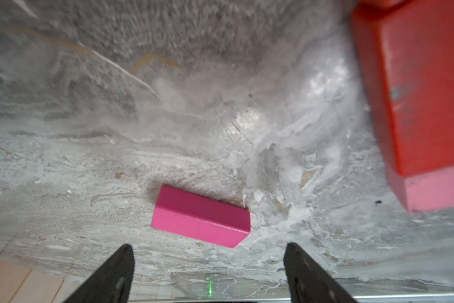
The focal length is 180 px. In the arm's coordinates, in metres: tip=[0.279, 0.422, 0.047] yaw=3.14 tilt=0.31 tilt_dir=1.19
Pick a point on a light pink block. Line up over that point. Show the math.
Light pink block: pixel (189, 215)
Spot straight below the gripper: (216, 217)
Error right in the picture ≈ -0.015 m
Error up in the picture ≈ 0.003 m
Picture right, in the arm's axes = (cos(yaw), sin(yaw)) = (cos(3.14), sin(3.14)) = (-1.000, 0.002)
Picture up, in the arm's axes = (-sin(yaw), cos(yaw)) = (-0.002, -1.000)
Move = error right × picture right + error up × picture up = -0.015 × (-1.000, 0.002) + 0.003 × (-0.002, -1.000) = (0.015, -0.003) m
Goal = tip + move = (0.279, 0.422) + (0.015, -0.003) = (0.294, 0.419) m
Distance to move = √(0.015² + (-0.003)²) = 0.015 m
Lined up to begin with (within 0.02 m)? 0.015 < 0.02, so yes
